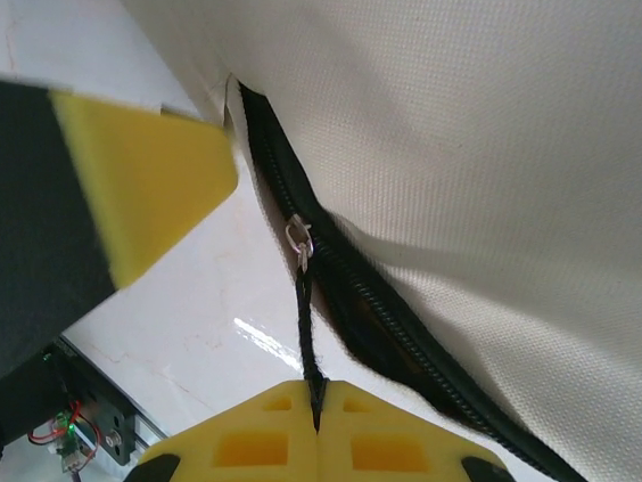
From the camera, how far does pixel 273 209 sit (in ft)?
0.631

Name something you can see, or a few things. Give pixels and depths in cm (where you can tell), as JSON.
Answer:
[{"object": "fabric", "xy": [463, 121]}, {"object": "dark zipper", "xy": [344, 285], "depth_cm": 18.1}]

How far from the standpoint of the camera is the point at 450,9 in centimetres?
13.2

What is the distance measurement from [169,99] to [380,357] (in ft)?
0.515

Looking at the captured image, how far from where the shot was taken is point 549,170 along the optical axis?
0.132 metres

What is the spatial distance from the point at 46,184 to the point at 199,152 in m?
0.036

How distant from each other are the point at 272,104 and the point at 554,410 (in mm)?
152

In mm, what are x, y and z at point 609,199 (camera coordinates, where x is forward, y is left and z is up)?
(127, -81, 12)

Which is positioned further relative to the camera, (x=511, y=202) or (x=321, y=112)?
(x=321, y=112)

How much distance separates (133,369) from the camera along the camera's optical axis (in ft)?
1.053

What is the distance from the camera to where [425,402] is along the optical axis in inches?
6.97

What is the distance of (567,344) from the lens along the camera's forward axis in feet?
0.462

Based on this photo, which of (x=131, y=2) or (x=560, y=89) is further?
(x=131, y=2)

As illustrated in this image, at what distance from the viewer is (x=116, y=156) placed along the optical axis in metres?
0.079

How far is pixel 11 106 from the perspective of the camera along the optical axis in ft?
0.224

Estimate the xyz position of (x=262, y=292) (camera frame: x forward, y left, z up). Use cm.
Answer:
(21.8, 2.9, -2.5)

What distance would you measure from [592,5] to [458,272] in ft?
0.279
